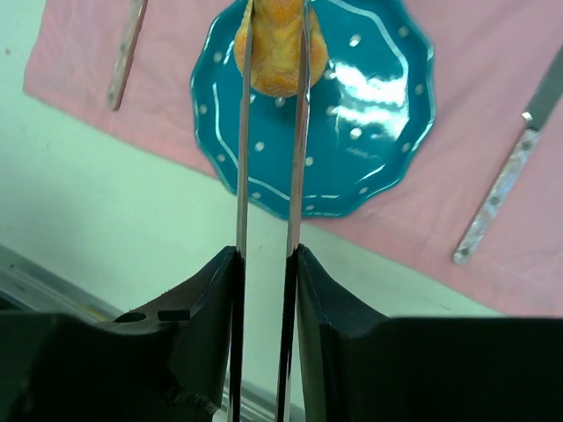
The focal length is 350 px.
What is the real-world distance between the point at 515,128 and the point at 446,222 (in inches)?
3.45

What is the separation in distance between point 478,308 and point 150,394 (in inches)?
11.95

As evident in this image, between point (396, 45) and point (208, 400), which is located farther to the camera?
point (396, 45)

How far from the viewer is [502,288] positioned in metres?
0.280

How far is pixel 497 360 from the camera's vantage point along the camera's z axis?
0.103 ft

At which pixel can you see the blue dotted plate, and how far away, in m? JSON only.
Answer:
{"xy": [369, 105], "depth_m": 0.277}

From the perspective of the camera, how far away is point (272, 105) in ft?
0.966

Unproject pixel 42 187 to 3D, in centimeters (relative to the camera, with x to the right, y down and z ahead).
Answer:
(-26.0, -3.1, 37.1)

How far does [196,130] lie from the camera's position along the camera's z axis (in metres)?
0.296

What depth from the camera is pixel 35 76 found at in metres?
0.347

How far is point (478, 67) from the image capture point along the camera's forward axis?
0.261 m

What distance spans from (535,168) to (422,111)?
9.8 centimetres

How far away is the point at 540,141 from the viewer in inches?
10.19

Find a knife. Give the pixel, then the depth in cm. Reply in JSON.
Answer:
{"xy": [510, 185], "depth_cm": 26.5}

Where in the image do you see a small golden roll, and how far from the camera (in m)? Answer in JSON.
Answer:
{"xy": [277, 45], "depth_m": 0.190}

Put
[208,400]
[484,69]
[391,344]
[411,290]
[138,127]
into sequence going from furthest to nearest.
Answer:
1. [138,127]
2. [411,290]
3. [484,69]
4. [208,400]
5. [391,344]

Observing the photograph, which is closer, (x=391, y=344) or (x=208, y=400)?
(x=391, y=344)

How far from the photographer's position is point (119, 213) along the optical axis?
35.4 centimetres

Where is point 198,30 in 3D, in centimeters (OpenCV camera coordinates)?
(-7.4, -16.5, 30.2)

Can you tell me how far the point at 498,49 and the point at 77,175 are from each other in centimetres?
40.0
